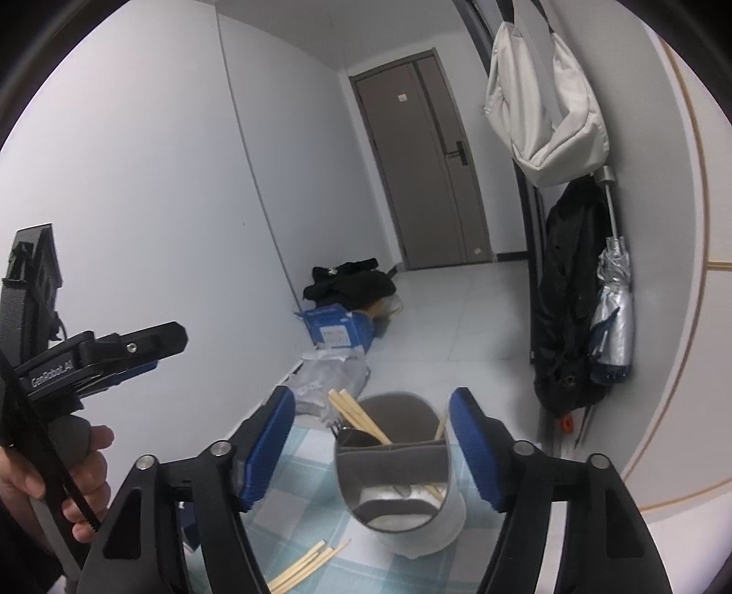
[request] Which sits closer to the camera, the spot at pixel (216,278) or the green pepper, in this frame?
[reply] This image doesn't seem to have a green pepper in it.
[request] Find the holder and give the pixel.
[reply] (402,497)
